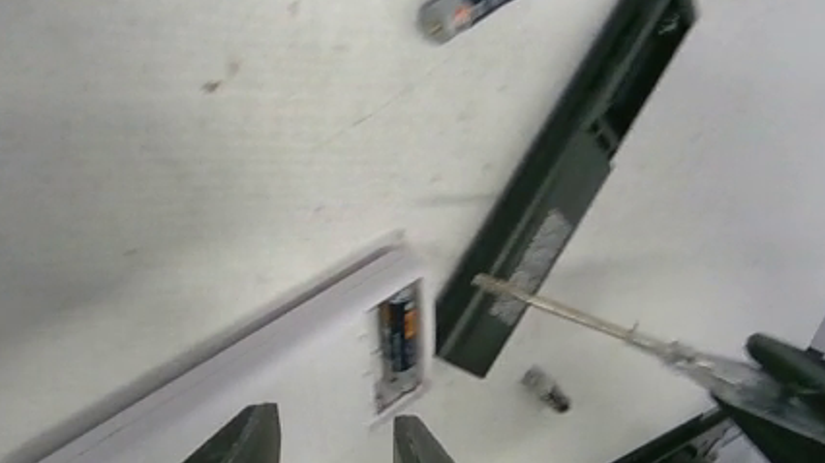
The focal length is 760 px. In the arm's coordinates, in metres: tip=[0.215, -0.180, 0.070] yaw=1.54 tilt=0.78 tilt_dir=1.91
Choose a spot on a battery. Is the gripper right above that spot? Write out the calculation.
Battery: pixel (450, 12)
Going straight down, the gripper lands at: (174, 303)
Error right in the picture ≈ 0.081 m
Error up in the picture ≈ 0.057 m
Picture right, in the arm's axes = (cos(yaw), sin(yaw)) = (cos(1.54), sin(1.54)) = (0.031, 1.000)
Picture up, in the arm's axes = (-sin(yaw), cos(yaw)) = (-1.000, 0.031)
Move = error right × picture right + error up × picture up = 0.081 × (0.031, 1.000) + 0.057 × (-1.000, 0.031) = (-0.054, 0.083) m
New position = tip + move = (0.215, -0.180) + (-0.054, 0.083) = (0.161, -0.097) m
Distance to move = √((-0.054)² + 0.083²) = 0.099 m
Lined up (within 0.02 m)? 0.099 ≥ 0.02, so no
